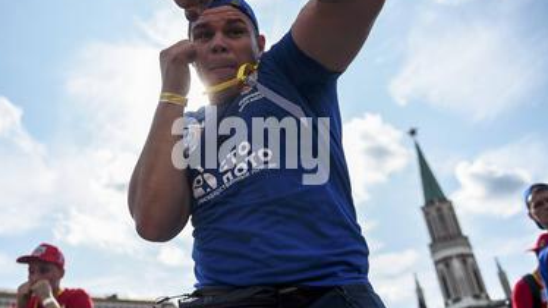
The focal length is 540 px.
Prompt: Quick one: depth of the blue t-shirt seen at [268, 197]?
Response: around 1.14 meters

